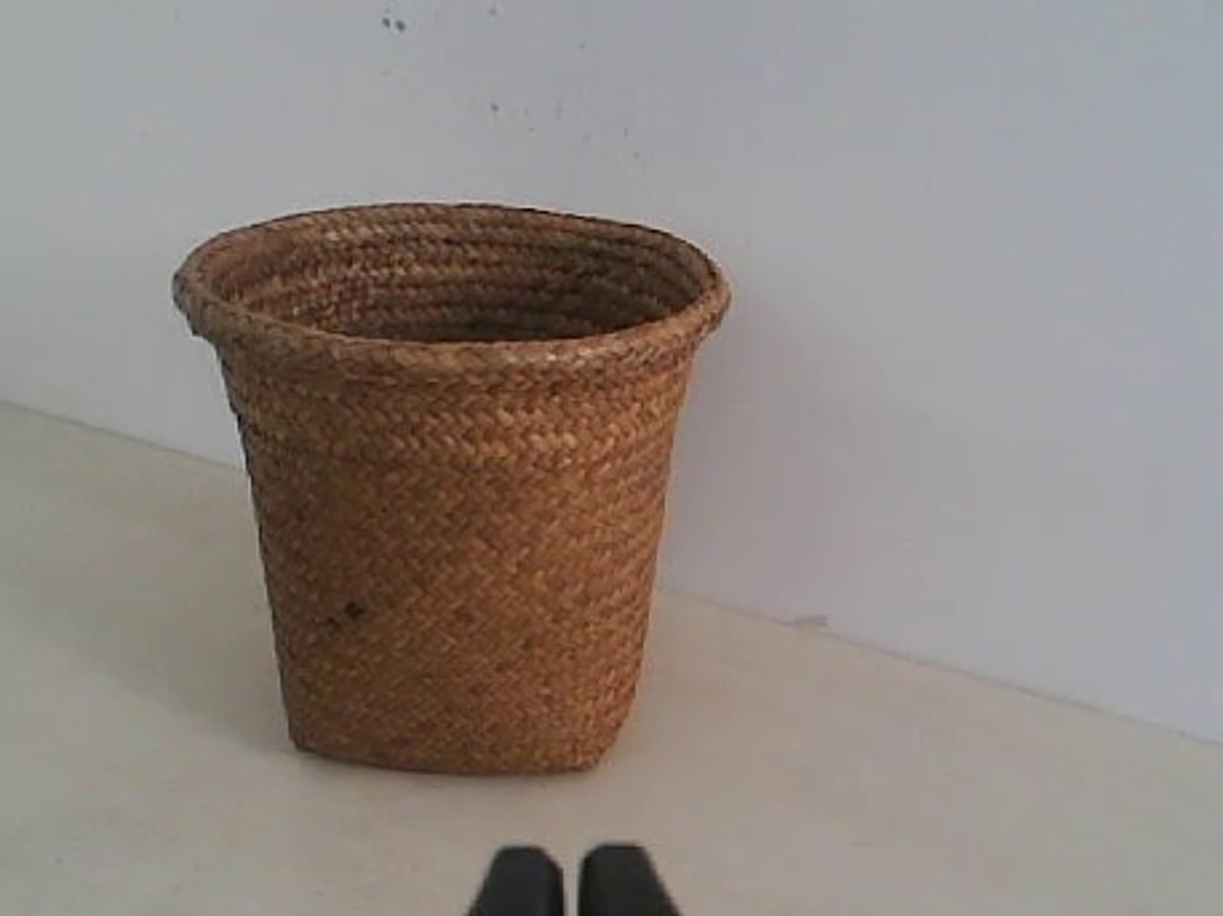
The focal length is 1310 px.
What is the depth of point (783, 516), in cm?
76.8
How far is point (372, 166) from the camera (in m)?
0.79
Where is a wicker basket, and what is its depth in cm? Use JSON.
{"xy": [460, 375], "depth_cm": 52.8}
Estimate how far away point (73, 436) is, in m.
1.03
